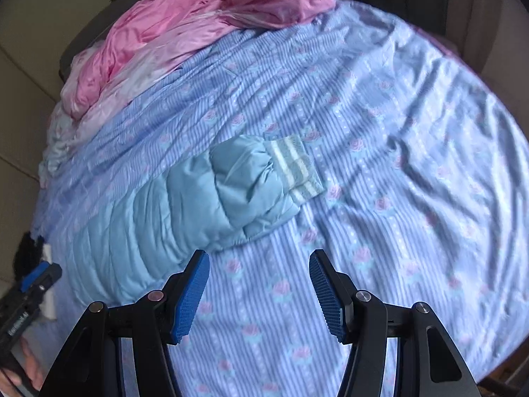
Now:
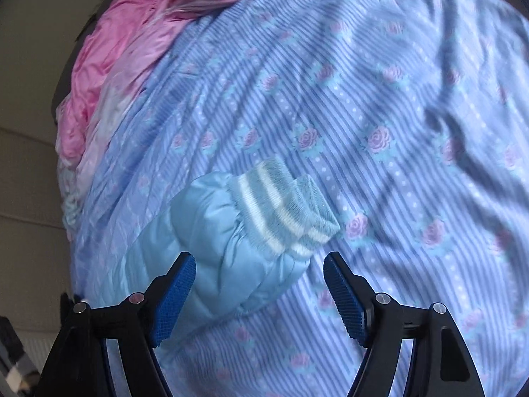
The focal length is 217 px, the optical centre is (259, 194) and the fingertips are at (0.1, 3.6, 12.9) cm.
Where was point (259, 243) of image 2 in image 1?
[282, 175]
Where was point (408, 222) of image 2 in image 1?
[366, 194]
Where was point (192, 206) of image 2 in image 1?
[240, 147]
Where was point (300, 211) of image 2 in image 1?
[306, 167]
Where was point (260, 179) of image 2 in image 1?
[286, 144]
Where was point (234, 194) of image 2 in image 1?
[267, 148]
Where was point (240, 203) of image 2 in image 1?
[271, 153]
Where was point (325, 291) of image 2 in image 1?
[308, 232]
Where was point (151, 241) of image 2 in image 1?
[185, 172]
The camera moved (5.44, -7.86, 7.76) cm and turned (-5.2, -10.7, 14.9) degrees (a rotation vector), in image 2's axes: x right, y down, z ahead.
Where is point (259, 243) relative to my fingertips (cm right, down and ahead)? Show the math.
In image 1: (282, 175)
Lens distortion: small
Corrected for the turn = (282, 175) rotated by (5.2, 10.7, -14.9) degrees = (316, 143)
Shift in y = 143 - 243 = -100 px
Pixels from centre = 143 - 194 = -51 px
Depth = (focal length · move down - pixels from centre · move ahead) / shift = (217 · (-7.86) - (-51) · 7.76) / (-100) = (-1705.62 - (-395.76)) / (-100) = -1309.86 / (-100) = 13.1 cm
Right of the camera = (x - centre x) · depth / focal length = (259 - 259) · 13.1 / 217 = 0.0 cm
Down from the camera = (y - centre y) · depth / focal length = (243 - 194) · 13.1 / 217 = 3.0 cm
From the fingertips = (right, down, depth) - fingertips = (0.0, 3.0, 13.1) - (0.1, 3.6, 12.9) = (-0.1, -0.6, 0.2) cm
Would the fingertips close on that exact spot? yes
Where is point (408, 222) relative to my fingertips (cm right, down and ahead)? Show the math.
In image 1: (366, 194)
Lens distortion: too large to triangulate
Estimated depth ≈ 12.8 cm
Right of the camera ≈ 10.7 cm
Down from the camera ≈ 2.0 cm
From the fingertips = (right, down, depth) - fingertips = (10.7, 2.0, 12.8) - (0.1, 3.6, 12.9) = (10.6, -1.6, -0.1) cm
Would the fingertips close on that exact spot? no
